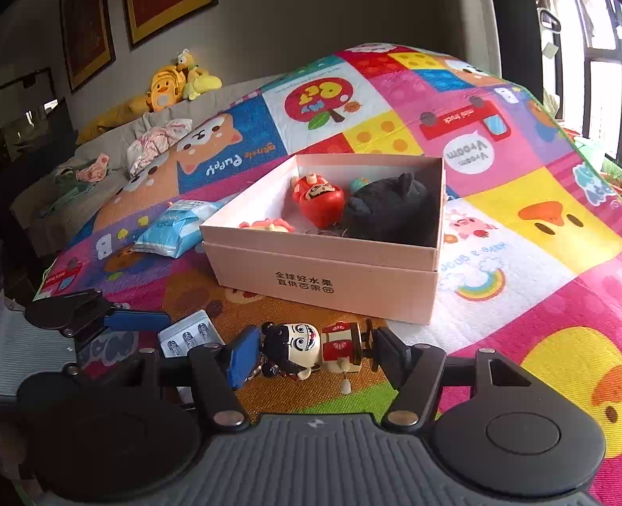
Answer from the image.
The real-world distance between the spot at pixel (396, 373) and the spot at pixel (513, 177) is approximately 425 mm.
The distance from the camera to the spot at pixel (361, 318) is 224 mm.
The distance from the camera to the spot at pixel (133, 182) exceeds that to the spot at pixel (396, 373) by 399 mm.
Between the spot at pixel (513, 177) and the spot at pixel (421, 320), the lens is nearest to the spot at pixel (421, 320).
